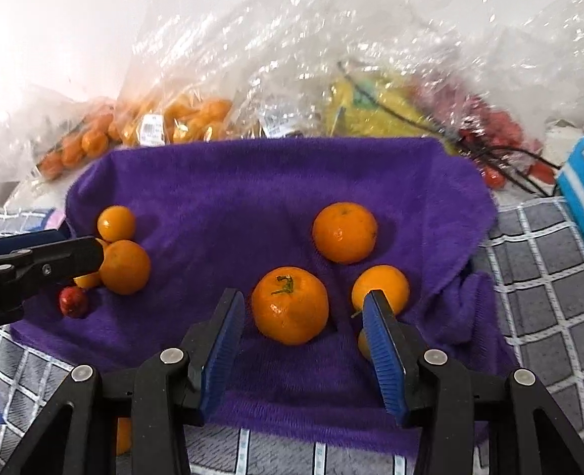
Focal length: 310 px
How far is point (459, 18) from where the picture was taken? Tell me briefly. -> Point (459, 18) appears at a camera distance of 25.7 cm.
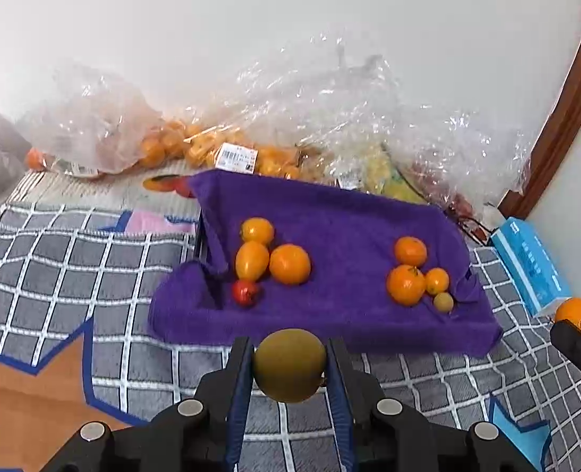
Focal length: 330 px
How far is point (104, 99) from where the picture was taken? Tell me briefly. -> Point (104, 99) appears at a camera distance of 27.5 cm.
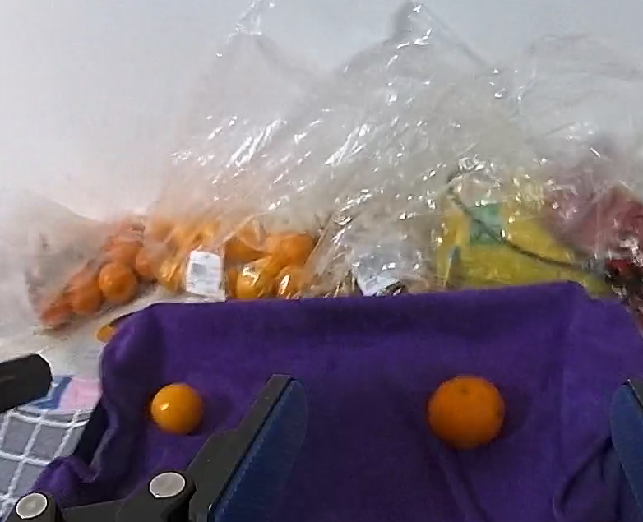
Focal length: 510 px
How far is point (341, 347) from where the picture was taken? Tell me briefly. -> Point (341, 347) appears at a camera distance of 35.0 cm.
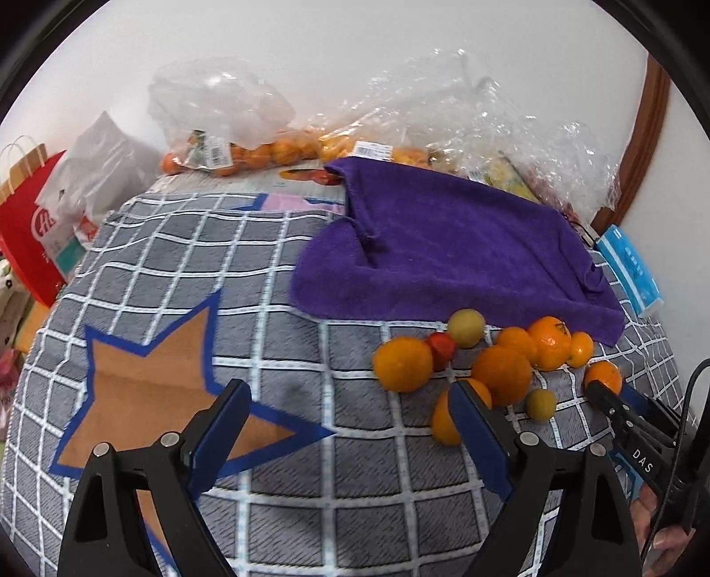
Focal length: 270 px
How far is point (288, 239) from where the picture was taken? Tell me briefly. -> Point (288, 239) appears at a camera distance of 22.5 cm.
